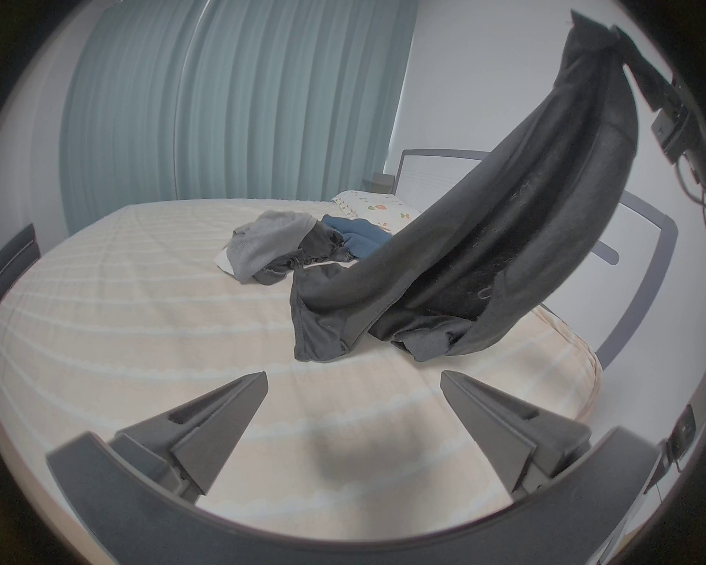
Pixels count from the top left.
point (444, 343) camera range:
21.0 centimeters
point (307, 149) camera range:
125.9 centimeters
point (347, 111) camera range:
117.1 centimeters
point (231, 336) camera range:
24.7 centimeters
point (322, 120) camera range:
115.5 centimeters
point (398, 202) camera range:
110.2 centimeters
